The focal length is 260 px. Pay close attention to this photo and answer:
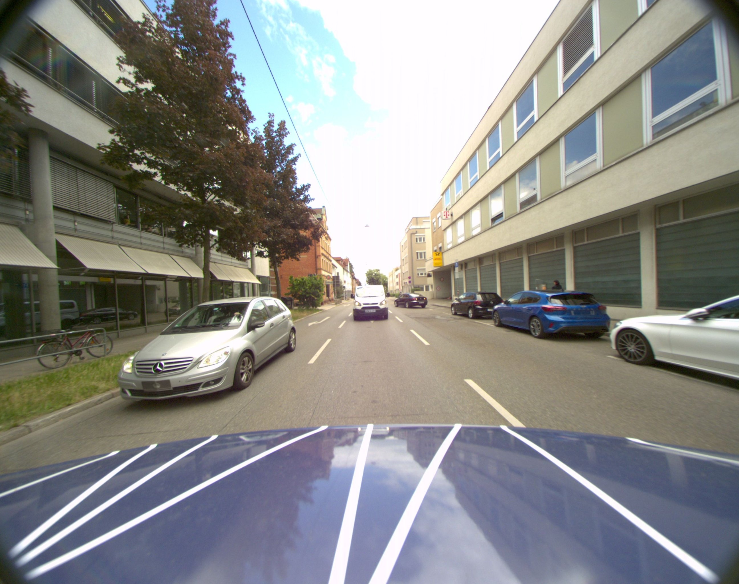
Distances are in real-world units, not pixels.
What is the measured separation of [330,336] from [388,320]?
5.42 m

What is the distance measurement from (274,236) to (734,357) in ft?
55.4

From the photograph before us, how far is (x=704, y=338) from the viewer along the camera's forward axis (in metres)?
3.81

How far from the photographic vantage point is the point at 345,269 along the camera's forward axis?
77.8 metres

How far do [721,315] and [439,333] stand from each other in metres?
6.80

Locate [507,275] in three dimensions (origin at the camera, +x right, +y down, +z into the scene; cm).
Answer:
(944, -137, 1800)

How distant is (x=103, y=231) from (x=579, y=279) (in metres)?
20.5

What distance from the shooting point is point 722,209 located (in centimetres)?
688

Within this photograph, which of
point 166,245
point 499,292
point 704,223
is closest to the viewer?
point 704,223

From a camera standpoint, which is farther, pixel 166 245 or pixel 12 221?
pixel 166 245

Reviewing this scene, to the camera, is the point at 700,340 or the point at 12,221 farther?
the point at 12,221

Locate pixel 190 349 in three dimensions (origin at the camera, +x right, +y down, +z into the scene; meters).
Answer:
(-2.94, 0.88, 4.22)

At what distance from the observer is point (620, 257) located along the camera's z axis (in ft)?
32.2

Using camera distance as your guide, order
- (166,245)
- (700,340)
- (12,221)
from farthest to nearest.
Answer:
(166,245), (12,221), (700,340)

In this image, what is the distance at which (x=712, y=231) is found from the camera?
7116mm

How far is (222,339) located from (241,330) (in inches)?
15.6

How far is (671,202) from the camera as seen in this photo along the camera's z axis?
772 cm

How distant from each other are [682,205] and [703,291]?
2583 mm

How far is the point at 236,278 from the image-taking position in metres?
19.1

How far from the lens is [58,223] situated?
9.05 m

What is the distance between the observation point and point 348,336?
999 centimetres

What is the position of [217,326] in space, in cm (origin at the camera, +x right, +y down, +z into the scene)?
(-361, 75, 608)
